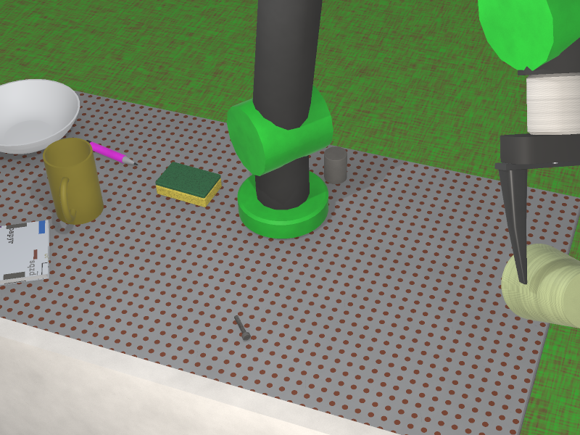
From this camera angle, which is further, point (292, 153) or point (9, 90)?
point (9, 90)

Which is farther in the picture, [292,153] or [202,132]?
[202,132]

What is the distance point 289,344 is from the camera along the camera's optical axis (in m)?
1.36

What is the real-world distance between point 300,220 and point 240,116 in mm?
184

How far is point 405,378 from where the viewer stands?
51.73 inches

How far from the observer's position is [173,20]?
3260 millimetres

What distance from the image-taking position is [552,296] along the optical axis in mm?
992

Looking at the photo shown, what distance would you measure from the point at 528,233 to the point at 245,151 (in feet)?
1.42

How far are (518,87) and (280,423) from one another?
87.97 inches

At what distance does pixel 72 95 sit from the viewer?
173.2 centimetres

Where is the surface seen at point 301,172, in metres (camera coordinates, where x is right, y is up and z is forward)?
(0.017, 0.064, 1.485)

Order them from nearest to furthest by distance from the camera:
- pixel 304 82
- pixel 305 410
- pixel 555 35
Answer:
1. pixel 305 410
2. pixel 555 35
3. pixel 304 82

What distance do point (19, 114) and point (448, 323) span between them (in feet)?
2.75

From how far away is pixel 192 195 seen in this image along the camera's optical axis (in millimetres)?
1571

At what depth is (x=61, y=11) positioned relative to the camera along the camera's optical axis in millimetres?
3326

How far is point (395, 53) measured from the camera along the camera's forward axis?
10.101 ft

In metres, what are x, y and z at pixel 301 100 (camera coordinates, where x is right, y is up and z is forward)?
(0.015, 0.157, 1.378)
